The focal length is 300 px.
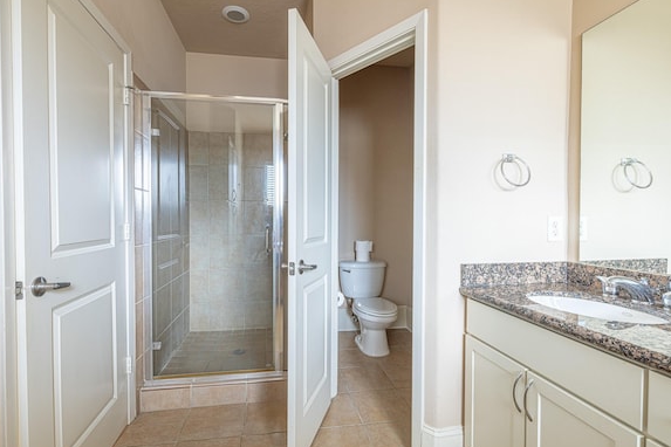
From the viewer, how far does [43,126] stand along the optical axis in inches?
40.1

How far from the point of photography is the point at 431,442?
1.39 m

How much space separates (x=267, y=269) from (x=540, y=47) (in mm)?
2198

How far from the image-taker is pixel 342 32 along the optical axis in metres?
1.78

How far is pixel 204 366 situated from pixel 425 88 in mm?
2204

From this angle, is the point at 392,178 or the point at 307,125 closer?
the point at 307,125

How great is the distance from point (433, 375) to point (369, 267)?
1527 millimetres

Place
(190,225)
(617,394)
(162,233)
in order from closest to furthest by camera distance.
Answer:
(617,394) → (162,233) → (190,225)

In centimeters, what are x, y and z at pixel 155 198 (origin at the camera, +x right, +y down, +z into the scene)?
(-123, -17, 200)

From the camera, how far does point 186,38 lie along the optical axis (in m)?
2.68

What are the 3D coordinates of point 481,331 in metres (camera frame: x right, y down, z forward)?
(0.61, 0.46, 1.29)

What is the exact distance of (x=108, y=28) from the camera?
143 cm

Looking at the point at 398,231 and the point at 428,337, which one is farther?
the point at 398,231

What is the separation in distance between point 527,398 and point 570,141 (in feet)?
3.90

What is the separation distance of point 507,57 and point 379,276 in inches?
78.8

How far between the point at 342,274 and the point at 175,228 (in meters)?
1.53

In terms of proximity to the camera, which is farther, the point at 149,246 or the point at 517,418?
the point at 149,246

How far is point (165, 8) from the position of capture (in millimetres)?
2279

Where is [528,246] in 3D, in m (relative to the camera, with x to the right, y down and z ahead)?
(0.92, 0.11, 1.48)

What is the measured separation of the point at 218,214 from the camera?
104 inches

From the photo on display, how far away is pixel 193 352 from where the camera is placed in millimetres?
2251

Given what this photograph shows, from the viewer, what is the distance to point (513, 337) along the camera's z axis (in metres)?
1.12

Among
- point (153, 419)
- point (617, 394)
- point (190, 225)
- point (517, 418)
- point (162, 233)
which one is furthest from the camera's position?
point (190, 225)
